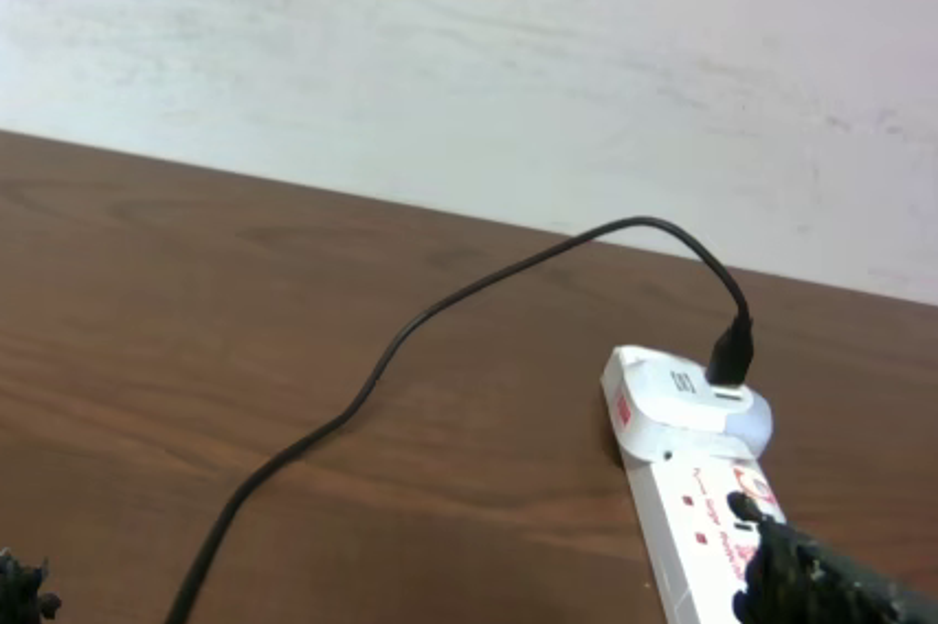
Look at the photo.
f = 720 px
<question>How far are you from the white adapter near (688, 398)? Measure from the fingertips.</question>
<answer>27.8 cm</answer>
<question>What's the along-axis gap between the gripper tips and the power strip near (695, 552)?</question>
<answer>16.5 cm</answer>
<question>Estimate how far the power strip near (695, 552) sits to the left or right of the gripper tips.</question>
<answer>Right by 13.6 cm</answer>
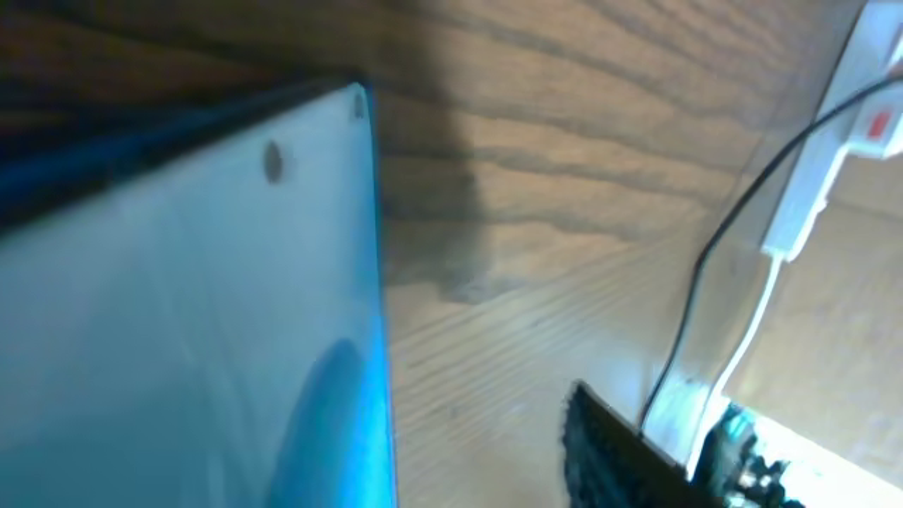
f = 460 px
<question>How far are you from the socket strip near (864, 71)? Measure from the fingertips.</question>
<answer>42.9 cm</answer>
